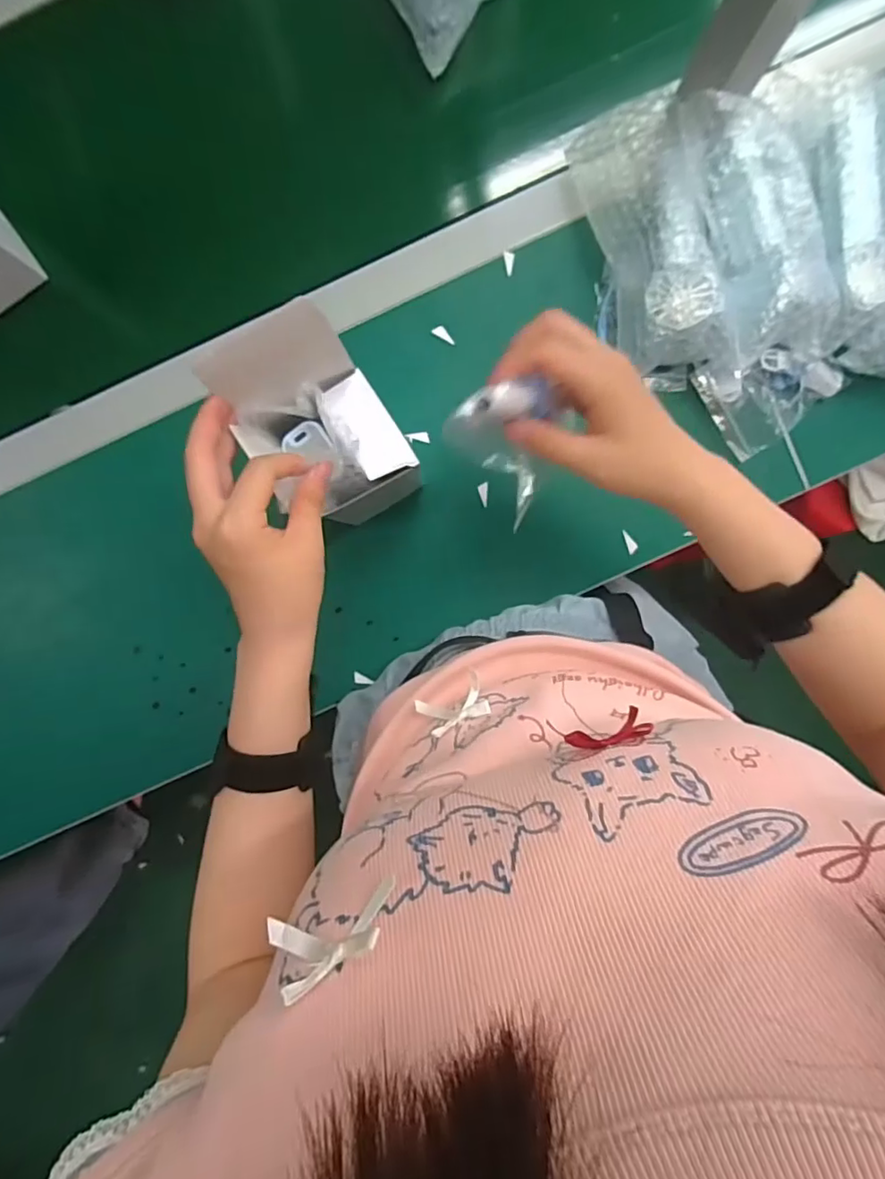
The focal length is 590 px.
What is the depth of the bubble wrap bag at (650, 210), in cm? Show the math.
Endpoints: (623, 103), (673, 370)
Real size ~ 22.0 cm
Size in the image = sqrt((673 - 623)**2 + (370 - 103)**2) = 272 px
Distance from the camera = focal length * real size / size in the image = 590 * 22.0 / 272 = 47.7 cm
